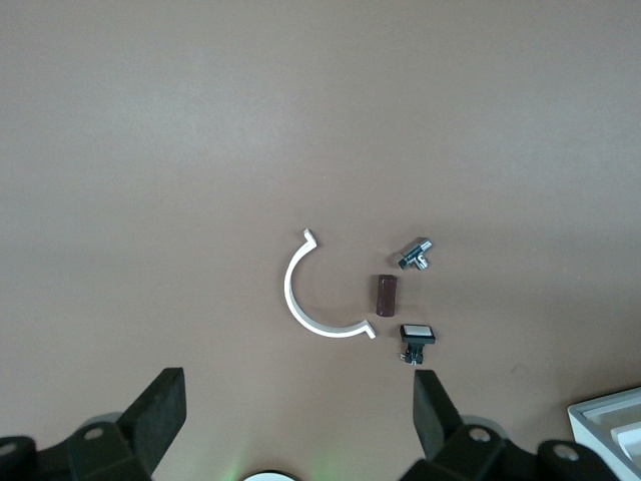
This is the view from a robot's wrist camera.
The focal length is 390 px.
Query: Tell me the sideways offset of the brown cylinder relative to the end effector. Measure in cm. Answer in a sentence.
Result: The lateral shift required before the jaws line up with the brown cylinder is 10.5 cm to the right.
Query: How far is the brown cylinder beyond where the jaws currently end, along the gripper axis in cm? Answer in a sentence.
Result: Counting only the direction the gripper points, the brown cylinder is ahead of the jaw tips by 42.8 cm.
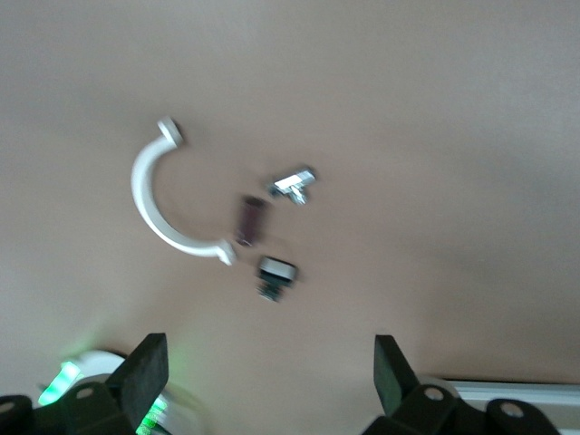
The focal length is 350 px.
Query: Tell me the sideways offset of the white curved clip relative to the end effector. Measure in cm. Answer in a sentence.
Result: The lateral shift required before the jaws line up with the white curved clip is 18.6 cm to the left.
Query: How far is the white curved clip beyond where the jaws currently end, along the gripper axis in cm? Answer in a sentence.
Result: Counting only the direction the gripper points, the white curved clip is ahead of the jaw tips by 29.9 cm.
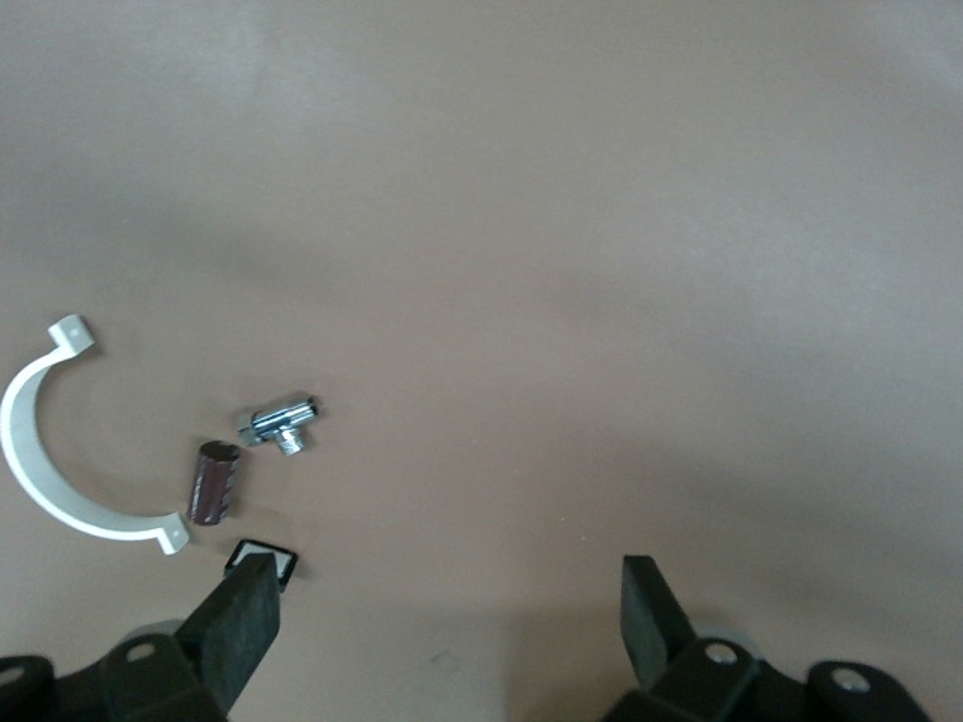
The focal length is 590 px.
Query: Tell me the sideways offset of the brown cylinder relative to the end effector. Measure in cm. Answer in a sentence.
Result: The lateral shift required before the jaws line up with the brown cylinder is 19.4 cm to the left.
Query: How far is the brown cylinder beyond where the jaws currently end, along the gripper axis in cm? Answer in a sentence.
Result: Counting only the direction the gripper points, the brown cylinder is ahead of the jaw tips by 27.7 cm.
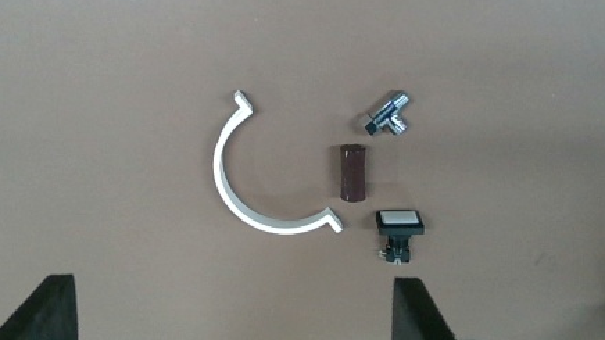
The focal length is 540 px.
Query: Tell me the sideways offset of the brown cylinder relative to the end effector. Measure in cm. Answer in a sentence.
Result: The lateral shift required before the jaws line up with the brown cylinder is 10.3 cm to the right.
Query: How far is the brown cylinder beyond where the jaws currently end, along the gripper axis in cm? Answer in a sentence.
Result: Counting only the direction the gripper points, the brown cylinder is ahead of the jaw tips by 43.6 cm.
